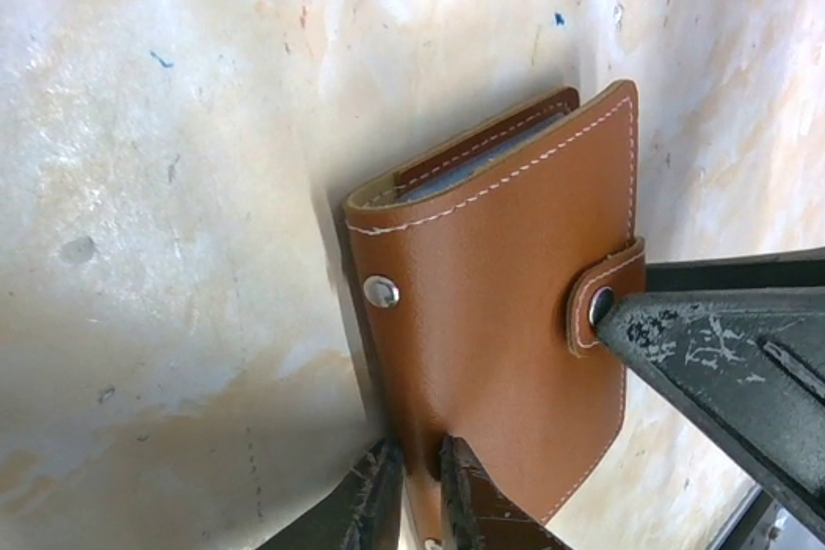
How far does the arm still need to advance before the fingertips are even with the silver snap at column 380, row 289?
Looks like 0.8 cm.

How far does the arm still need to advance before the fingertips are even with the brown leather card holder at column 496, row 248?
Looks like 2.1 cm.

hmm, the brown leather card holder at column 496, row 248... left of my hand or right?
Right, I think.

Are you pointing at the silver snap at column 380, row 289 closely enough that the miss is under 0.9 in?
No

